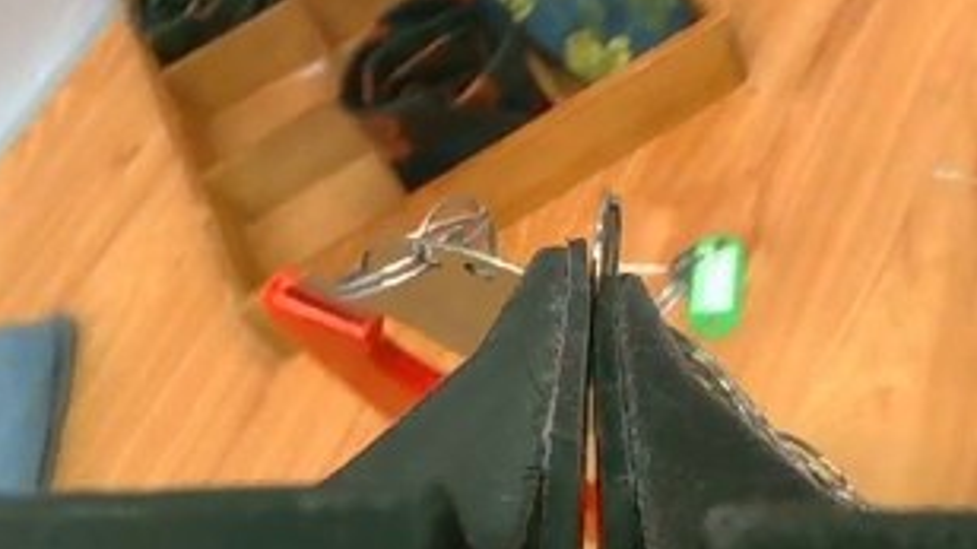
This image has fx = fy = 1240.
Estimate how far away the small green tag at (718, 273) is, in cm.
56.9
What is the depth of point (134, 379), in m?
0.603
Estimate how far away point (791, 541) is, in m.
0.034
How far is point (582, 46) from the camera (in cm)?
61.3
